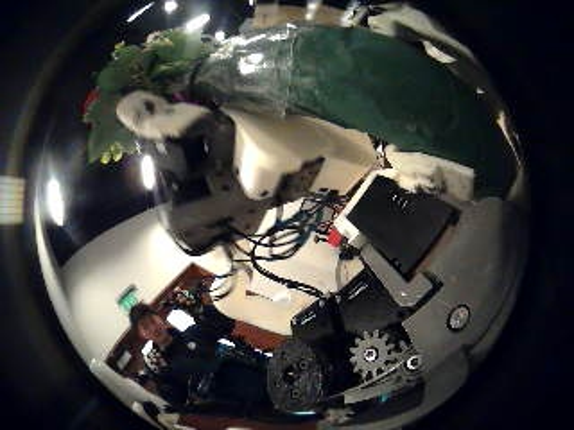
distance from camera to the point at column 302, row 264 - 2.06m
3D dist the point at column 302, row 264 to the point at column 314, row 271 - 0.23m
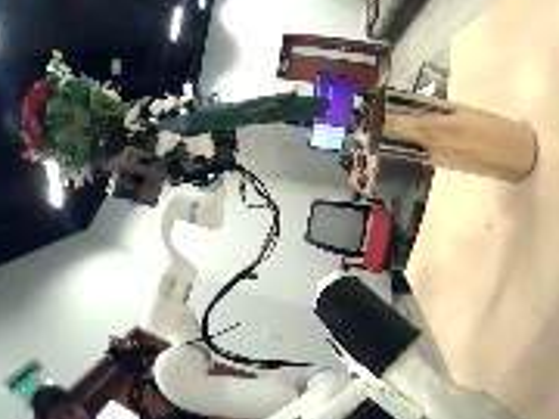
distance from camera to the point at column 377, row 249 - 1.79m
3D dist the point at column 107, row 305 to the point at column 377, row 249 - 2.31m
